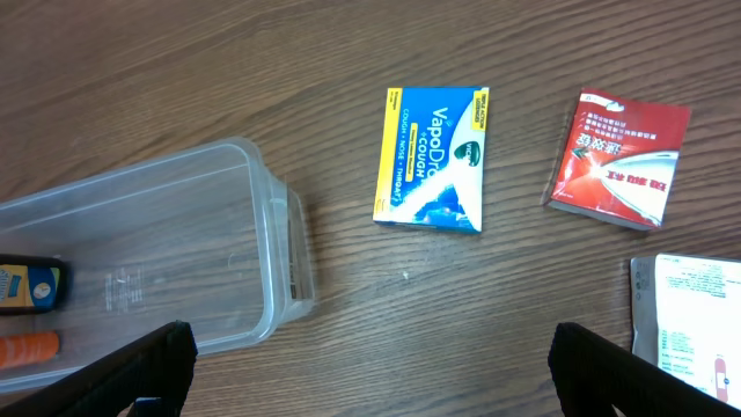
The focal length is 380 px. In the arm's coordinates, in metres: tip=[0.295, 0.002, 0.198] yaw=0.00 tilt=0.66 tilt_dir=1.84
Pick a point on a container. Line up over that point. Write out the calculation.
Container: pixel (176, 231)
Where the gripper would land: (420, 305)
Gap right in the picture ≈ -0.231 m
Gap up in the picture ≈ 0.064 m
Picture right, in the arm's axes = (cos(yaw), sin(yaw)) = (cos(0.00), sin(0.00)) = (1.000, 0.000)
Picture up, in the arm's axes = (-sin(yaw), cos(yaw)) = (0.000, 1.000)
Move = gap right × picture right + gap up × picture up = -0.231 × (1.000, 0.000) + 0.064 × (0.000, 1.000) = (-0.231, 0.064) m
Target = tip + move = (0.295, 0.002) + (-0.231, 0.064) = (0.064, 0.066) m
Distance to move = √((-0.231)² + 0.064²) = 0.240 m
Lined up already (within 0.02 m)? 0.240 ≥ 0.02, so no
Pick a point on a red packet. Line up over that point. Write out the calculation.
Red packet: pixel (626, 134)
Where the gripper would land: (420, 305)
Gap right in the picture ≈ 0.147 m
Gap up in the picture ≈ 0.119 m
Picture right, in the arm's axes = (cos(yaw), sin(yaw)) = (cos(0.00), sin(0.00)) = (1.000, 0.000)
Picture up, in the arm's axes = (-sin(yaw), cos(yaw)) = (0.000, 1.000)
Move = gap right × picture right + gap up × picture up = 0.147 × (1.000, 0.000) + 0.119 × (0.000, 1.000) = (0.147, 0.119) m
Target = tip + move = (0.295, 0.002) + (0.147, 0.119) = (0.442, 0.121) m
Distance to move = √(0.147² + 0.119²) = 0.189 m
Lined up already (within 0.02 m)? 0.189 ≥ 0.02, so no
